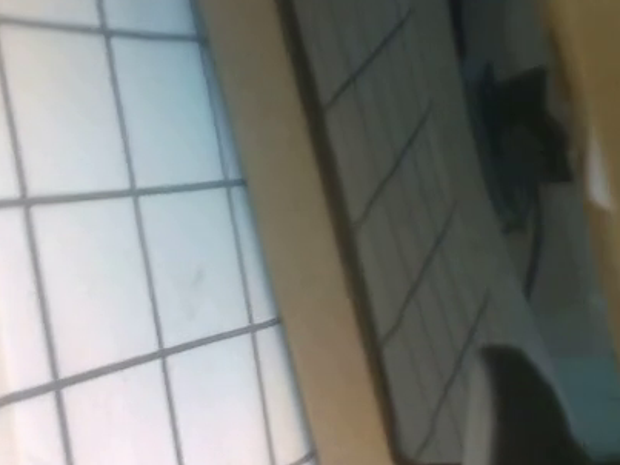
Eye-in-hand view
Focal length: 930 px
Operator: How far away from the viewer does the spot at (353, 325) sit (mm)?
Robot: Somewhere near 299 mm.
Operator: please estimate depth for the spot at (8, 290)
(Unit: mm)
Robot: It's about 232 mm away.
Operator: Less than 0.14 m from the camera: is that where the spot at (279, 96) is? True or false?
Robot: False
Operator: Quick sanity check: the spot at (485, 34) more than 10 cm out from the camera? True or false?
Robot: True
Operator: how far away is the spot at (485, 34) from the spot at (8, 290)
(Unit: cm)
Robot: Roughly 14.8 cm in a straight line.
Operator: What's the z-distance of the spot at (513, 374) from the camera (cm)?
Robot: Approximately 10.5 cm.
